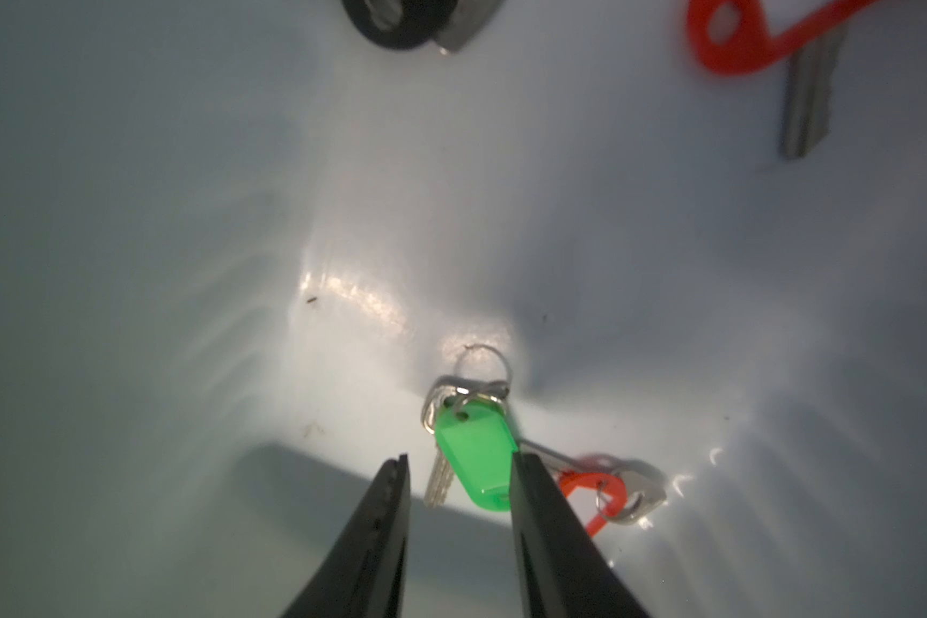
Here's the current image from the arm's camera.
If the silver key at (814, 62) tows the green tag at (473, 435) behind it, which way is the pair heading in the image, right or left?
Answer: Right.
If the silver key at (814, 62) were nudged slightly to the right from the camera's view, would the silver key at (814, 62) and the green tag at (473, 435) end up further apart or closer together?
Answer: Further apart.
